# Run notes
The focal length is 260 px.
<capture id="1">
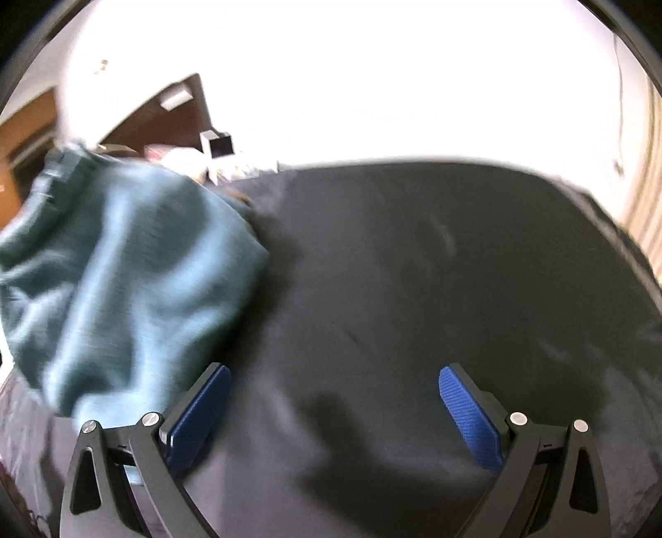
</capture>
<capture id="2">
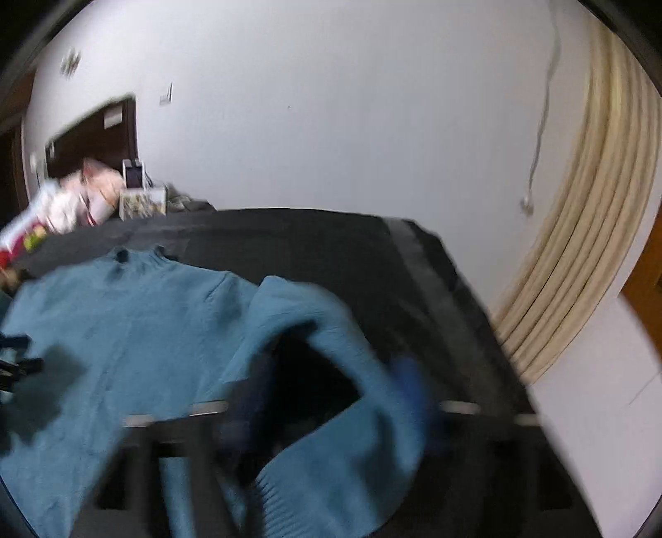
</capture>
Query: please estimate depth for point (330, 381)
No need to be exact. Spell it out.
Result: twenty-two centimetres
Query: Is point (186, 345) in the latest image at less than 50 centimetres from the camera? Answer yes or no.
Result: yes
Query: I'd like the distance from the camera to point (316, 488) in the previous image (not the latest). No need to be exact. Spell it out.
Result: eleven centimetres
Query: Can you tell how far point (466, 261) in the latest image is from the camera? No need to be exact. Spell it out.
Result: one hundred six centimetres
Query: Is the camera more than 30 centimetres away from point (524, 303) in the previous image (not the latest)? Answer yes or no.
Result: no
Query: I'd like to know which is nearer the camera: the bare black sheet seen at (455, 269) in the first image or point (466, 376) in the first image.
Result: point (466, 376) in the first image
